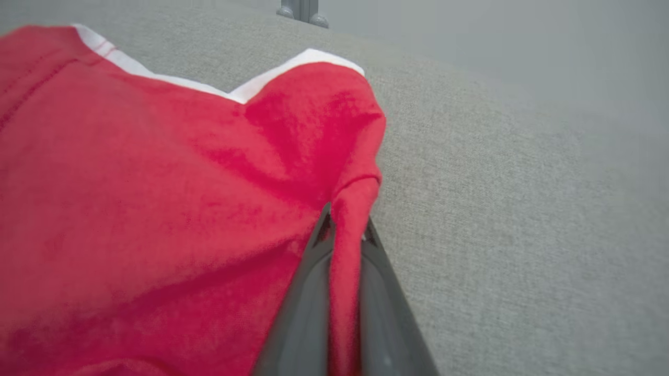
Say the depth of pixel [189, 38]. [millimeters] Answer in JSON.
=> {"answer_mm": 196}
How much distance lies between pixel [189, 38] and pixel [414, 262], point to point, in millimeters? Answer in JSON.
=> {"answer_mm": 225}
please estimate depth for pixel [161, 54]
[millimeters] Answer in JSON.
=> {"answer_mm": 180}
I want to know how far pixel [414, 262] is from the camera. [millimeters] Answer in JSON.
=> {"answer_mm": 127}
